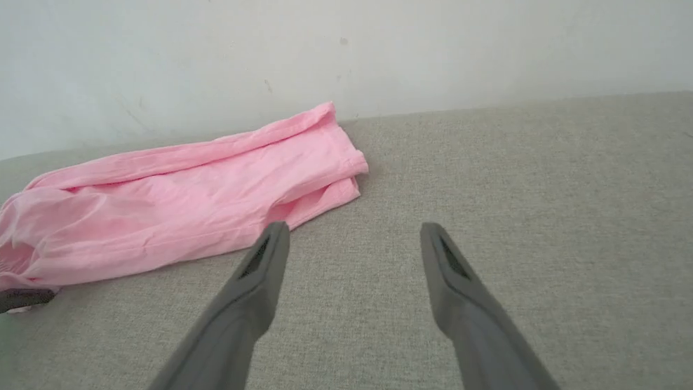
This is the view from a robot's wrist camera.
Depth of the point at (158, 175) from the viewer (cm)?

34 cm.

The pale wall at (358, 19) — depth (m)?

I'd say 0.42 m.

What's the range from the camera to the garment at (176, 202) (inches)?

Roughly 12 in from the viewpoint.

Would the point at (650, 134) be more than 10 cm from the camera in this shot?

Yes

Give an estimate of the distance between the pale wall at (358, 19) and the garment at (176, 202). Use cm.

It's about 30 cm.

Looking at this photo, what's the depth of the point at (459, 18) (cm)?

The depth is 40 cm.

